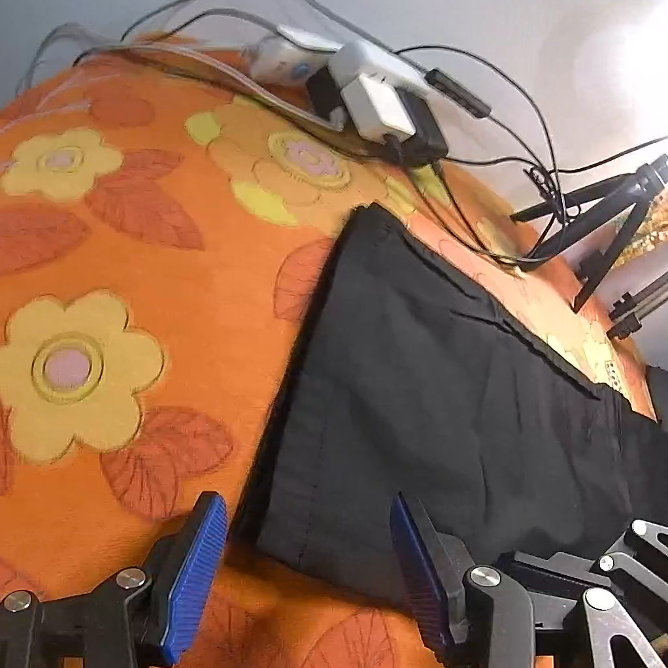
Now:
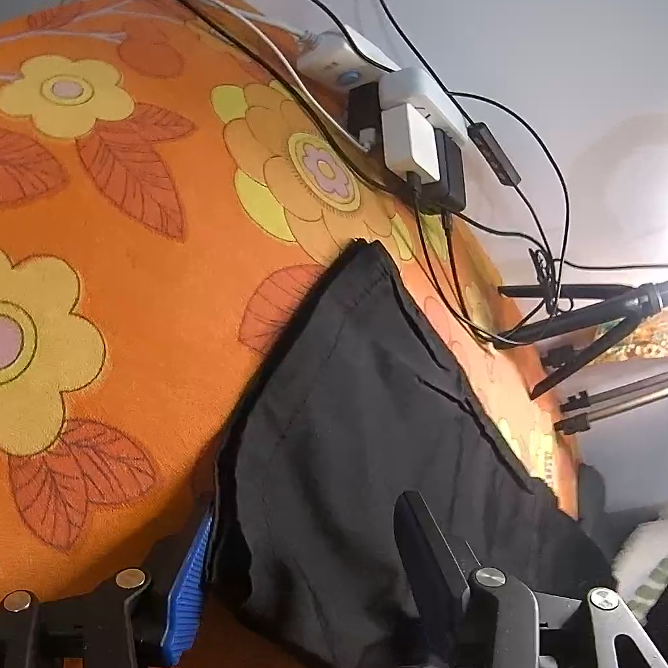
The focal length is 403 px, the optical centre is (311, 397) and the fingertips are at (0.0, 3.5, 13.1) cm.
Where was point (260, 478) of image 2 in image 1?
[318, 427]
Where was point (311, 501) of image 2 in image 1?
[379, 435]
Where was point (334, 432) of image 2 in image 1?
[383, 372]
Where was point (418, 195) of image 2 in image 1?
[401, 153]
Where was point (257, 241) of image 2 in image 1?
[268, 232]
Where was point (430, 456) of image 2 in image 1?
[483, 379]
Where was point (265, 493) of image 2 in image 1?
[323, 442]
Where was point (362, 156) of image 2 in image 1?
[338, 135]
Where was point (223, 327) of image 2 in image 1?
[259, 308]
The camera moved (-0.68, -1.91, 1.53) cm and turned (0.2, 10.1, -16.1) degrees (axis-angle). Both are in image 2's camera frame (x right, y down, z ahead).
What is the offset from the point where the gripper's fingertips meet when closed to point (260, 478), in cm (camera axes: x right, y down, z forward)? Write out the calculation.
Match in image 1: (318, 427)
Lens distortion: small
With the camera's turn undone = (318, 427) rotated by (-0.2, -10.1, 16.1) degrees = (238, 420)
Shift in y = 420 - 478 = -58 px
Pixels from centre = 420 - 397 = 23 px
Depth = (focal length · move down - pixels from centre · move ahead) / shift = (403 · (-1.91) - 23 · 1.53) / (-58) = (-769.73 - 35.19) / (-58) = -804.92 / (-58) = 13.9 cm
Right of the camera = (x - centre x) · depth / focal length = (260 - 311) · 13.9 / 403 = -1.8 cm
Down from the camera = (y - centre y) · depth / focal length = (478 - 397) · 13.9 / 403 = 2.8 cm
From the fingertips = (right, down, depth) - fingertips = (-1.8, 2.8, 13.9) - (0.0, 3.5, 13.1) = (-1.8, -0.7, 0.8) cm
Between the fingers? maybe
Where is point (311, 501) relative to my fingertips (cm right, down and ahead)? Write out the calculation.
Match in image 1: (379, 435)
Lens distortion: small
With the camera's turn undone = (379, 435) rotated by (-0.2, -10.1, 16.1) degrees = (295, 443)
Shift in y = 443 - 501 = -58 px
Pixels from centre = 443 - 397 = 46 px
Depth = (focal length · move down - pixels from centre · move ahead) / shift = (403 · (-1.91) - 46 · 1.53) / (-58) = (-769.73 - 70.38) / (-58) = -840.11 / (-58) = 14.5 cm
Right of the camera = (x - centre x) · depth / focal length = (311 - 311) · 14.5 / 403 = 0.0 cm
Down from the camera = (y - centre y) · depth / focal length = (501 - 397) · 14.5 / 403 = 3.7 cm
From the fingertips = (right, down, depth) - fingertips = (0.0, 3.7, 14.5) - (0.0, 3.5, 13.1) = (0.0, 0.2, 1.4) cm
Between the fingers? maybe
